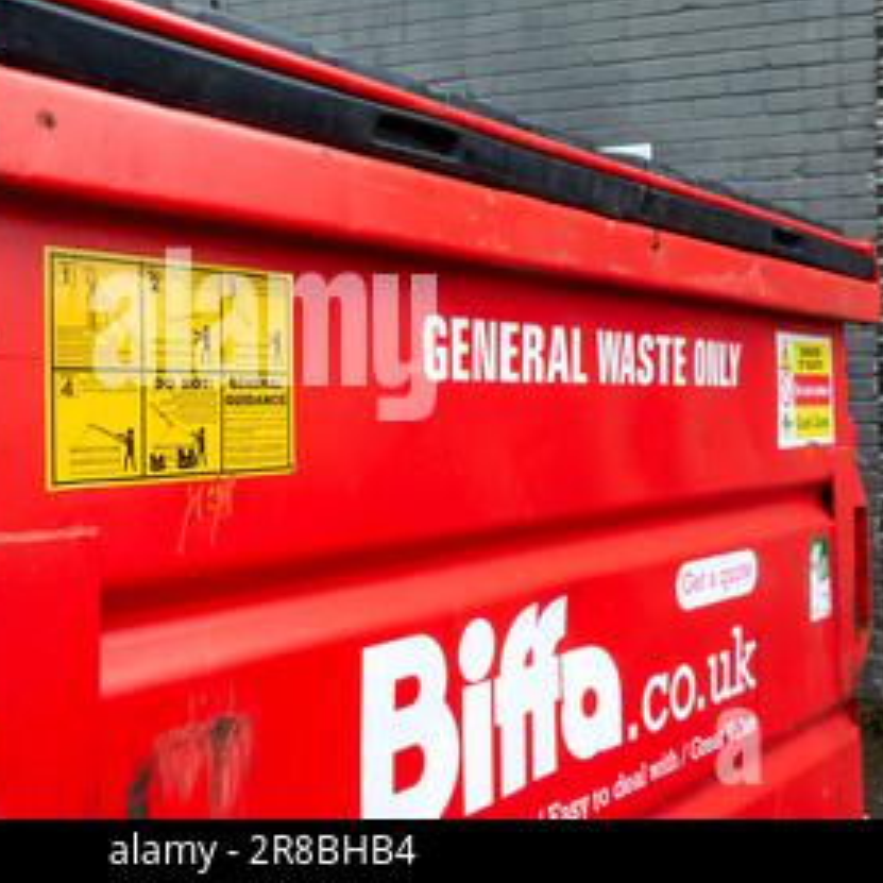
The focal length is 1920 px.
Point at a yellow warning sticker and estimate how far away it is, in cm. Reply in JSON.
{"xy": [167, 371], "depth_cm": 225.2}
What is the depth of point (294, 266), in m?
2.409
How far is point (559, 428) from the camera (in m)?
2.904
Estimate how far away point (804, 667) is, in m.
3.668
